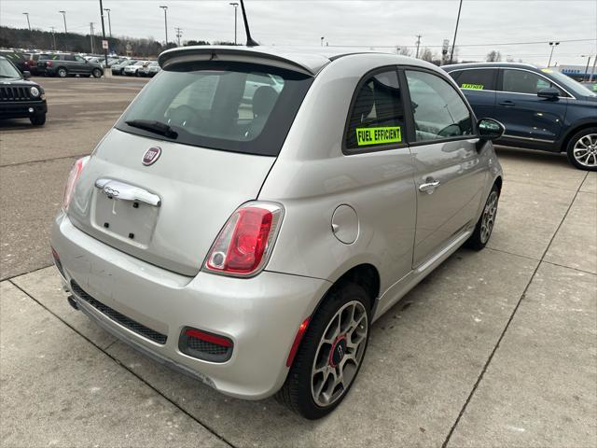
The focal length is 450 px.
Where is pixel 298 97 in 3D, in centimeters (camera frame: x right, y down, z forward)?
(0, -56, 202)

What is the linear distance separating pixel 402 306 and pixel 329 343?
135cm

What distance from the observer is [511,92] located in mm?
8711

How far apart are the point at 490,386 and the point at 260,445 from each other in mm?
1320

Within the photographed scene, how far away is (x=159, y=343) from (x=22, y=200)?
4125mm

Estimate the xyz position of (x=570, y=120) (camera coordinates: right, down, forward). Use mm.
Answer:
(4910, -1861, 8180)

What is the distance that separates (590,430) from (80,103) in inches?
703

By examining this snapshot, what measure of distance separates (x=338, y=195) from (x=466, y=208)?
1952 mm

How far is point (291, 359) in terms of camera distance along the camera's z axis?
188cm

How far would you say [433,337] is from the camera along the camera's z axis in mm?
2963

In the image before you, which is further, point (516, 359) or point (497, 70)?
point (497, 70)

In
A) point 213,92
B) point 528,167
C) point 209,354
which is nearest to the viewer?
point 209,354

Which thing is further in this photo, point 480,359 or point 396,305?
point 396,305

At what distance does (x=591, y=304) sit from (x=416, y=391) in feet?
6.40

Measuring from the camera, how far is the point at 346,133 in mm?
2133

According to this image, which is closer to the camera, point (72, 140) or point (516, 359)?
point (516, 359)

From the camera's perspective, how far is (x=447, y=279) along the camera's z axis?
3809mm

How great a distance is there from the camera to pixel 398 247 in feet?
8.35

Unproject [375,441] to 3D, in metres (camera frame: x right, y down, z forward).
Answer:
(0.36, 1.01, 2.11)

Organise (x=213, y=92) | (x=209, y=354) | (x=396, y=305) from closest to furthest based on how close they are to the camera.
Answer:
(x=209, y=354)
(x=213, y=92)
(x=396, y=305)

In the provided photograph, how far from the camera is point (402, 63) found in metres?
2.71

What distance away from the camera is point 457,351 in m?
2.83

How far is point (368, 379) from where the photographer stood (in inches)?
99.7
